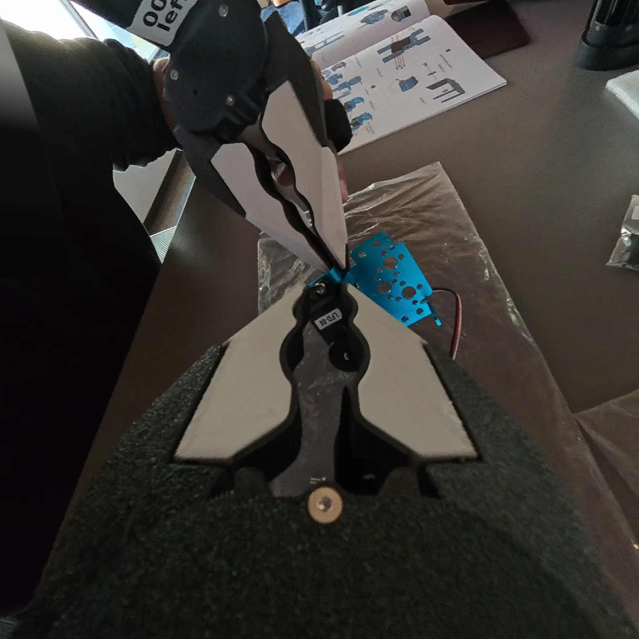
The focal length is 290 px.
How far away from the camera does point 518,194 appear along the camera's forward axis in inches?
8.32

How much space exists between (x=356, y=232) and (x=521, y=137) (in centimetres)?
15.6

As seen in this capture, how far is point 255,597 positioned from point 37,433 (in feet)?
0.90

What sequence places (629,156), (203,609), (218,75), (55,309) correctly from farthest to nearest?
1. (55,309)
2. (629,156)
3. (218,75)
4. (203,609)

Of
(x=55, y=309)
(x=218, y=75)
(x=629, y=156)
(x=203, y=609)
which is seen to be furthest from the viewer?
(x=55, y=309)

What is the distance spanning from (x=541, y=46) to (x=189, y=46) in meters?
0.34

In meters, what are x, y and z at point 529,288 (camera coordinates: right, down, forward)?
(0.130, -0.019, 0.177)

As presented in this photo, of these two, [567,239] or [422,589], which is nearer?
[422,589]

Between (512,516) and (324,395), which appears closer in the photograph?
(512,516)

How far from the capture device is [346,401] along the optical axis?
7.20 inches

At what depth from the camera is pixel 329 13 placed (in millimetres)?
1148

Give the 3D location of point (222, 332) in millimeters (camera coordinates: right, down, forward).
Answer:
(-79, 11, 248)

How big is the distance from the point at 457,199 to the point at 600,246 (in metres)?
0.10

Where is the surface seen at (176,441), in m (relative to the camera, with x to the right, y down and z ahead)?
(-0.032, 0.027, 0.067)

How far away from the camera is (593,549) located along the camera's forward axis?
118mm

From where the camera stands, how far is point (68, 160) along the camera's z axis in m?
0.29

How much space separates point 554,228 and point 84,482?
0.38m

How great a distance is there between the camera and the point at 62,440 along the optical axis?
0.786 feet

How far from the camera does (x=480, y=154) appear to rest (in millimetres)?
243

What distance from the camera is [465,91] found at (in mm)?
288

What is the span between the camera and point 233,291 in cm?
26.8

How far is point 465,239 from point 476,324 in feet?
0.22
